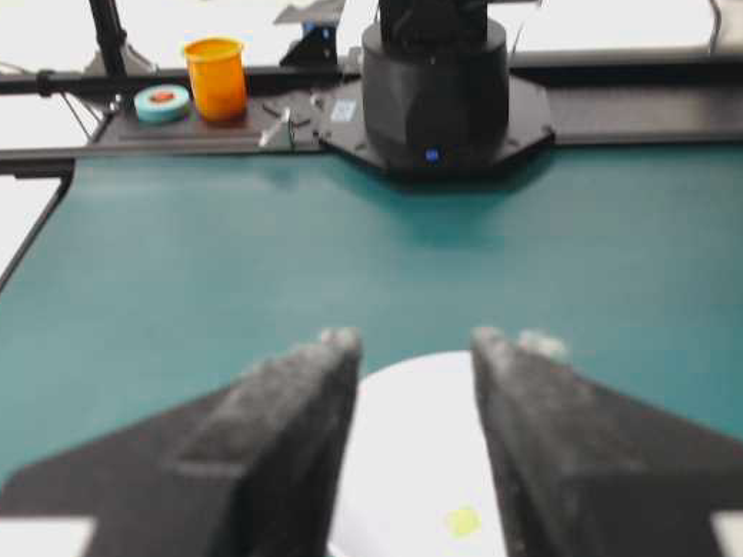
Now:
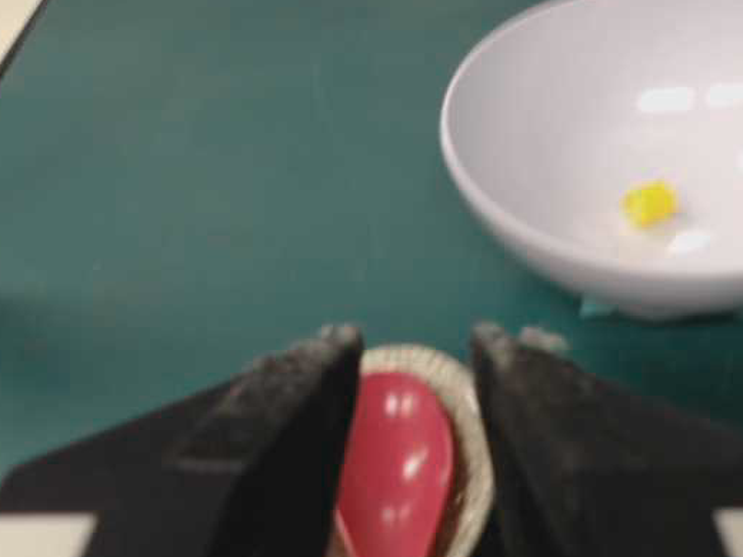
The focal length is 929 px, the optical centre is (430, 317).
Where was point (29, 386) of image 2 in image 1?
out of view
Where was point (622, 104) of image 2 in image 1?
[444, 448]
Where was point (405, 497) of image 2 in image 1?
out of view
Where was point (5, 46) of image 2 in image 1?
out of view
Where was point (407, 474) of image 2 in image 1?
out of view
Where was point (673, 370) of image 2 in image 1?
out of view
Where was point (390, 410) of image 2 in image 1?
out of view
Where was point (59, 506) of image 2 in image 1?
on the gripper
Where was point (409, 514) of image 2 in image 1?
out of view
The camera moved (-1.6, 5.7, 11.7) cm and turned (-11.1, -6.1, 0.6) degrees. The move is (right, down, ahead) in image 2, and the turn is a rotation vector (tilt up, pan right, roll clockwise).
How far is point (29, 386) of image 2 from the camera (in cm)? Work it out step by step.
Match in image 1: out of view, so can't triangulate
Depth ≈ 33.3 cm
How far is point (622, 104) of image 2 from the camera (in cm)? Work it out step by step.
Match in image 1: (444, 448)
Lens distortion: small
Corrected for the turn = (444, 448) rotated by (11.1, 6.1, -0.6) degrees = (544, 267)
Shift in y = 267 - 104 = 163 px
Pixels from centre = 267 - 317 = -50 px
Depth = (focal length × move down - pixels from centre × move ahead) / shift = (929 × 5.7 - (-50) × 11.7) / 163 = (5295.3 - (-585)) / 163 = 5880.3 / 163 = 36.1 cm
